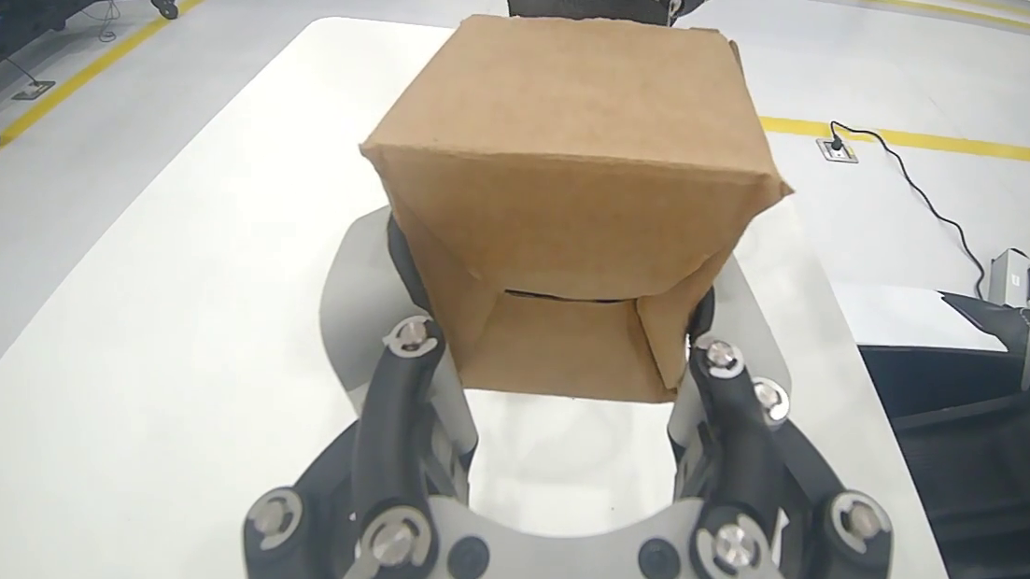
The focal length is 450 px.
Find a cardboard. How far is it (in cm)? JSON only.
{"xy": [571, 176], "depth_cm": 8.1}
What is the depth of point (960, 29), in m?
2.505
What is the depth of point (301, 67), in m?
0.521
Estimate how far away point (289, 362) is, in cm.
28.4
